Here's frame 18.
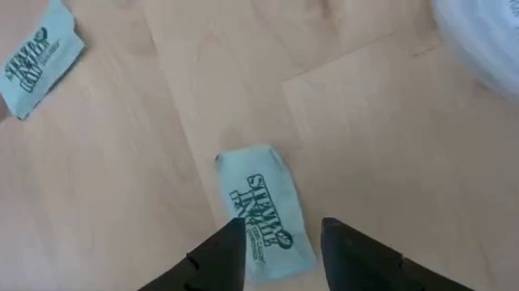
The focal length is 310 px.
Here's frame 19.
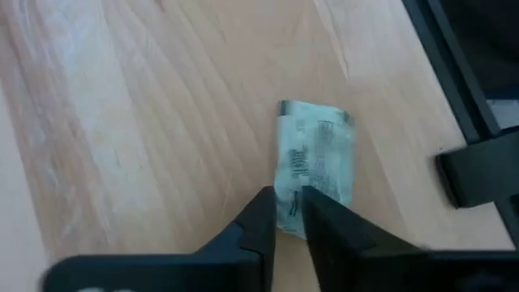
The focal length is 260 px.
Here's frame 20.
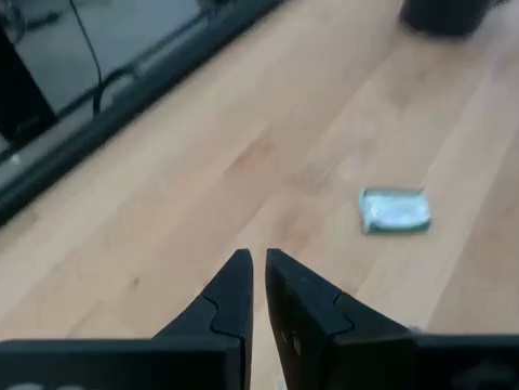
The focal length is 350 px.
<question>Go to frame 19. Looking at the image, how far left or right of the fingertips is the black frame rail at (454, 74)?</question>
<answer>It comes to 6.8 centimeters to the right.</answer>
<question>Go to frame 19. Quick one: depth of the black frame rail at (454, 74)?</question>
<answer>10.5 centimeters.</answer>
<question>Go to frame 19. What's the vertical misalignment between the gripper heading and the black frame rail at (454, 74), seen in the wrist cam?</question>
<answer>I'd say 4.8 centimeters up.</answer>
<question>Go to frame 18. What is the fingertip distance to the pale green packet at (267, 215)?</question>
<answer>2.2 centimeters away.</answer>
